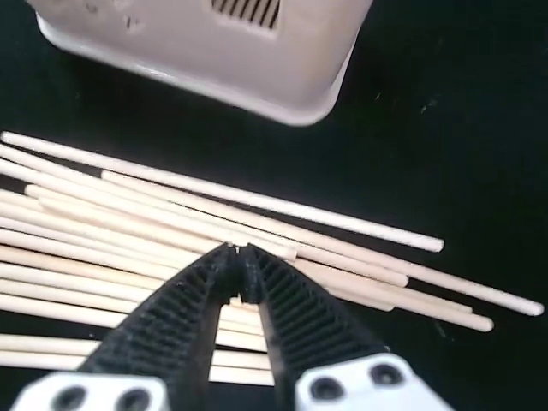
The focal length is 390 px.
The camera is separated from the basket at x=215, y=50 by 14.2 cm.
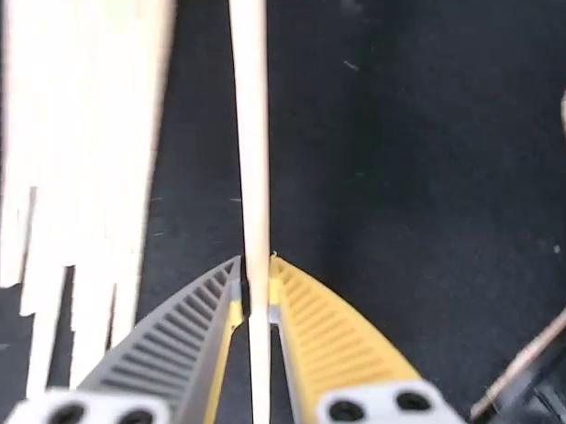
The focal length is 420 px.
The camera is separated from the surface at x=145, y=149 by 14.9 cm.
